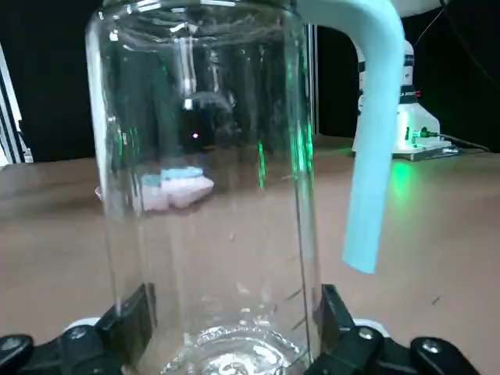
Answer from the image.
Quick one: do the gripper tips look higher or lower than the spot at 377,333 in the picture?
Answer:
higher
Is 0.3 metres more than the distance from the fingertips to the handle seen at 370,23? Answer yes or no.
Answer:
yes
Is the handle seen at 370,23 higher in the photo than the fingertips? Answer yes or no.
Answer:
yes
